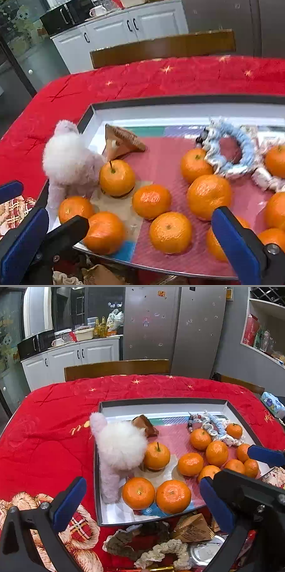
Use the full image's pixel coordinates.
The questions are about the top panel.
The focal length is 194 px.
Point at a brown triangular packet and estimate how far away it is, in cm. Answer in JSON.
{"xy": [122, 142], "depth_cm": 23.4}
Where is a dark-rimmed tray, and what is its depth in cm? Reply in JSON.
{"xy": [193, 100], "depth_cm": 24.3}
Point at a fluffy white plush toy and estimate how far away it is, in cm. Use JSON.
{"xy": [70, 161], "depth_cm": 18.7}
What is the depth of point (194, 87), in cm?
31.5
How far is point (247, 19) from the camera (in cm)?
71.8
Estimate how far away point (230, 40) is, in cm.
43.7
